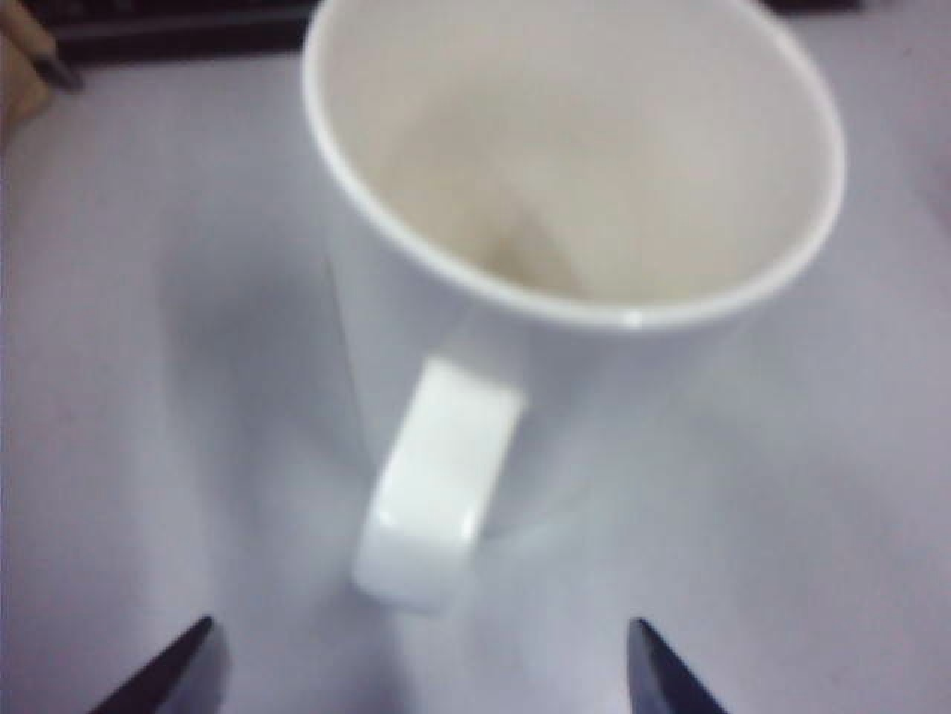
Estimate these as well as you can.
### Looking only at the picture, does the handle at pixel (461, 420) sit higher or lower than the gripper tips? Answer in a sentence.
The handle at pixel (461, 420) is higher in the picture.

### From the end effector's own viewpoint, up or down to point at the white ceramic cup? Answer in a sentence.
To point right at the white ceramic cup, the image-frame shift for the gripper is up.

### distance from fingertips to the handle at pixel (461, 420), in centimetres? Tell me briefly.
Distance from the fingertips to the handle: 3.0 centimeters.

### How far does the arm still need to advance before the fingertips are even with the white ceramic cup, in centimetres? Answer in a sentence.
Projected onto the approach axis, the distance from the fingertips to the white ceramic cup comes to 9.2 centimeters.

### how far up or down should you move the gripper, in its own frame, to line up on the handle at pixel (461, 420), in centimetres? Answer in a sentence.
The up/down offset of the handle at pixel (461, 420) from the tool axis, in the gripper's own frame, is 2.5 centimeters up.

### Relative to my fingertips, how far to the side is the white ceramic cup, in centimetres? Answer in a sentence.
To line the gripper up with the white ceramic cup, it needs to move 2.8 centimeters to the right.

